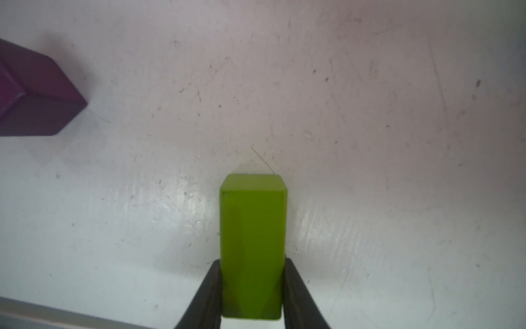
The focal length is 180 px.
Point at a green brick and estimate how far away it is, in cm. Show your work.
Position in the image: (253, 195)
Edge pixels: (220, 246), (284, 247)
Size in pixels = √((284 − 220)² + (247 − 246)²) = 64 px
Real size ≈ 2.8 cm
Distance from the camera = focal length × real size ÷ size in pixels = 180 × 2.8 ÷ 64 = 7.9 cm
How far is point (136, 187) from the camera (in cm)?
11.0
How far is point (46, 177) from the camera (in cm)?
10.9
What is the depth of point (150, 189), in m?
0.111
